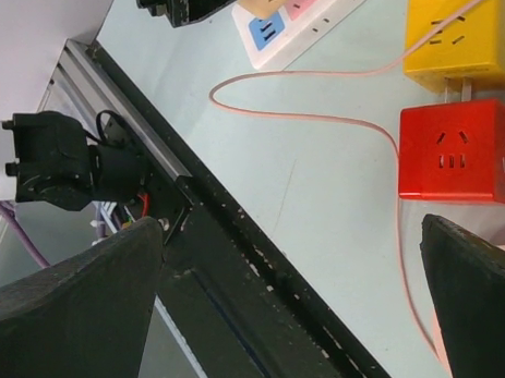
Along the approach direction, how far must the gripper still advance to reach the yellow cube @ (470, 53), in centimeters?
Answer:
14.7
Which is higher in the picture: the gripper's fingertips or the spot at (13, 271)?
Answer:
the gripper's fingertips
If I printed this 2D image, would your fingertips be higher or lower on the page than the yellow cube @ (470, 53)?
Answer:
lower
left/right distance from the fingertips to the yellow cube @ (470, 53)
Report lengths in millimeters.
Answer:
105 right
